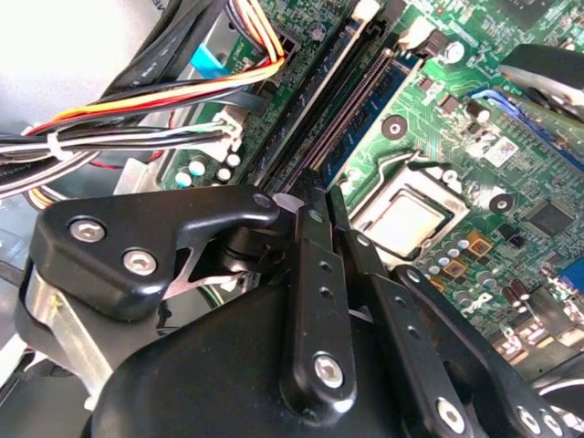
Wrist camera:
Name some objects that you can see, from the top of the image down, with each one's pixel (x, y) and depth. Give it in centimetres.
1. blue RAM stick: [376, 98]; 15.3 cm
2. multicolored wire bundle: [73, 139]; 11.6 cm
3. white cable tie: [53, 143]; 11.5 cm
4. green computer motherboard: [524, 223]; 19.7 cm

